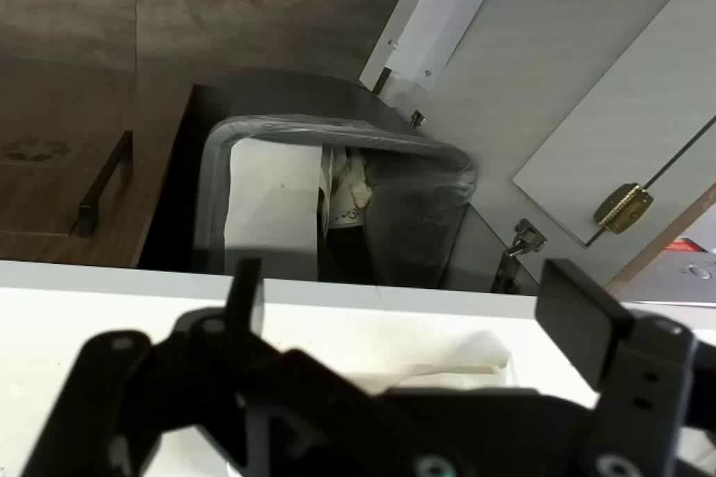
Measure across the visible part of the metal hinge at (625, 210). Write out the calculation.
Physical size ≈ 3.7 cm
Edge pixels: (610, 195), (636, 221)
Size in the image = √((636 - 610)² + (221 - 195)²) = 37 px
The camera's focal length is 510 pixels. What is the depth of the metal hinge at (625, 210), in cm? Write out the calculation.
Depth = focal length × physical size / size in the image = 510 × 3.7 / 37 = 51.0 cm
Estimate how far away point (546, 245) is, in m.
0.61
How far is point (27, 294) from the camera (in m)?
0.40
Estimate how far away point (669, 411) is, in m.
0.08
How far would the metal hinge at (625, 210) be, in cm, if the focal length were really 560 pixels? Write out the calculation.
Depth = focal length × physical size / size in the image = 560 × 3.7 / 37 = 56.0 cm
